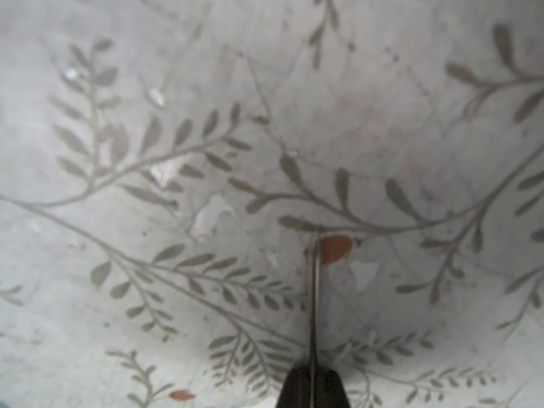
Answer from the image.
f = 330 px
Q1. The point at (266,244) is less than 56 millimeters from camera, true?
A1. No.

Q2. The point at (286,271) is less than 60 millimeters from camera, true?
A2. No.

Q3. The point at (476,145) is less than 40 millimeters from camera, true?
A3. No.

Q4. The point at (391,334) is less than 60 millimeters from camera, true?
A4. No.

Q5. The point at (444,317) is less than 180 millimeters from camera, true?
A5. Yes.

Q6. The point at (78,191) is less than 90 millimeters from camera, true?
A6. Yes.

